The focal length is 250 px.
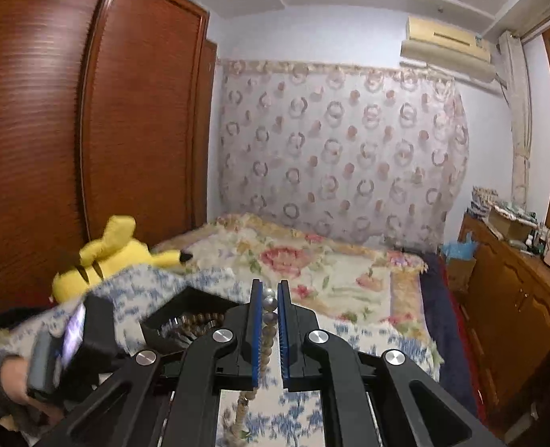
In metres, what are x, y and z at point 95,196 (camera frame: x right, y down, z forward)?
(-0.740, -0.116, 0.817)

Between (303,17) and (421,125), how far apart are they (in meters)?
1.47

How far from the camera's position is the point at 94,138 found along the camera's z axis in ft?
2.45

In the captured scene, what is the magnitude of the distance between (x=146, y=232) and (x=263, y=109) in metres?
1.55

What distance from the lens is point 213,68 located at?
2050 millimetres

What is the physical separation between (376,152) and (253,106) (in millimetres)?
1178

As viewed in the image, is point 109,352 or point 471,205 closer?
point 109,352

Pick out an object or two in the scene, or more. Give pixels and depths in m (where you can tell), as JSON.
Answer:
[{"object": "pearl necklace", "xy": [270, 309]}, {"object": "yellow plush toy", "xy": [111, 253], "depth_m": 0.688}, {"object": "bed", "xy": [311, 261], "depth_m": 1.240}]

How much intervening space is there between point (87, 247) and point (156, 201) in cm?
63.2

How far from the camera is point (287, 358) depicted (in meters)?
0.07

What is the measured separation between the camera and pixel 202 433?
39 millimetres

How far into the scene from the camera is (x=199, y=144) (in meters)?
1.57

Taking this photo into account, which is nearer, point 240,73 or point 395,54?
point 395,54

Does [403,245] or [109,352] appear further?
[403,245]

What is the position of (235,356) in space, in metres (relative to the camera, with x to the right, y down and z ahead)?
(-0.013, 0.043, 0.071)

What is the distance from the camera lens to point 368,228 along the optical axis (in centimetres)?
207.7

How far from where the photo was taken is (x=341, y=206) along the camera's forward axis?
83.14 inches

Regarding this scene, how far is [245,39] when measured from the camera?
1.96 meters
